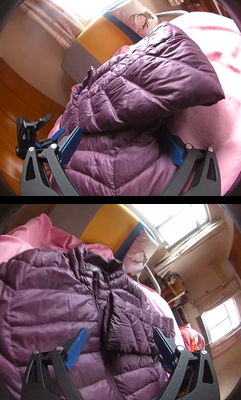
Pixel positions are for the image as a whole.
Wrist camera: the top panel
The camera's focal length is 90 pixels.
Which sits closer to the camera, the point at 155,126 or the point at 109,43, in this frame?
the point at 155,126
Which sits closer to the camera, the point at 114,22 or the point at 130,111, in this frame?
the point at 130,111
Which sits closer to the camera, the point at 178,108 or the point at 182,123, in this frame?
the point at 178,108
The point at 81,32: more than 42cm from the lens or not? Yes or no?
yes
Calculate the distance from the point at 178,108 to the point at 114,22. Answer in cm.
96.3cm
